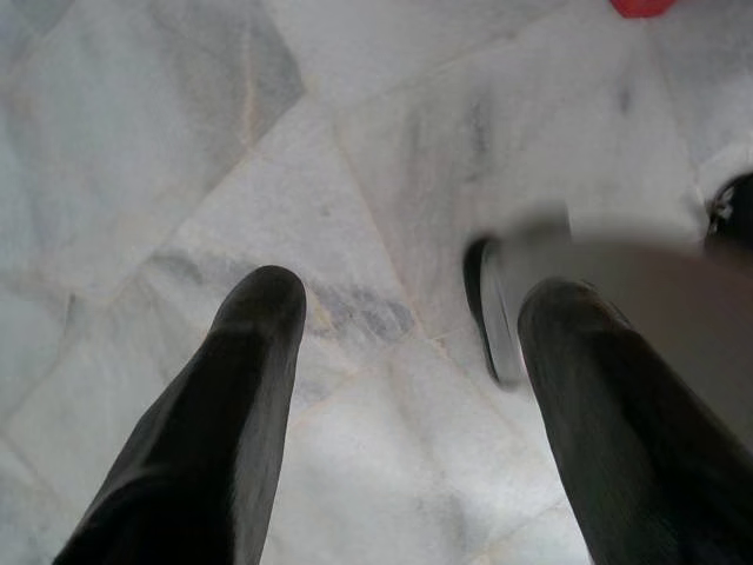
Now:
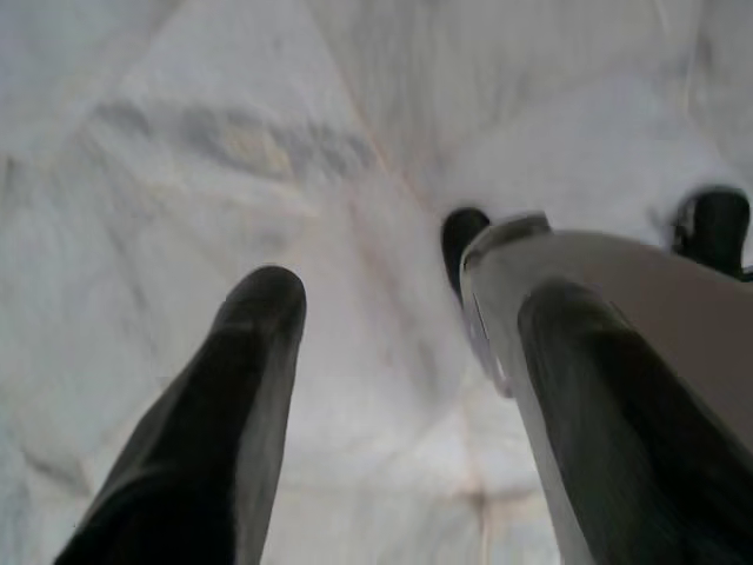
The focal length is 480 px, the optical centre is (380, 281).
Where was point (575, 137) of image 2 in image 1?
hidden
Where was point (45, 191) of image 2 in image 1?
[102, 325]
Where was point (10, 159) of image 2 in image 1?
[72, 295]
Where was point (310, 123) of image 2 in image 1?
[352, 286]
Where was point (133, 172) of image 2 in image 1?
[184, 316]
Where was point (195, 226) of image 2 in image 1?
hidden
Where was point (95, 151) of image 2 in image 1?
[150, 294]
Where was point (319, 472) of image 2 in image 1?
out of view
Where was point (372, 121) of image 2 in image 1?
[412, 290]
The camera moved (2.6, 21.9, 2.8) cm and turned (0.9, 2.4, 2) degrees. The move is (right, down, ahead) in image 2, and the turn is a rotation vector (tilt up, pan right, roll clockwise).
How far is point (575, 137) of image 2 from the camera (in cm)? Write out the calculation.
Same point in image 1: hidden, so can't triangulate
Depth ≈ 57.2 cm
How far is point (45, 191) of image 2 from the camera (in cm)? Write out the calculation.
Same point in image 1: (102, 325)
Lens distortion: small
With the camera's turn undone = (102, 325) rotated by (-0.9, -2.4, -2) degrees = (76, 344)
Shift in y = 344 − 191 = 153 px
Pixels from centre = 344 − 281 = 63 px
Depth = (focal length × move down − pixels from centre × move ahead) ÷ shift = (480 × 21.9 − 63 × 2.8) ÷ 153 = (10512 − 176.4) ÷ 153 = 10335.6 ÷ 153 = 67.6 cm
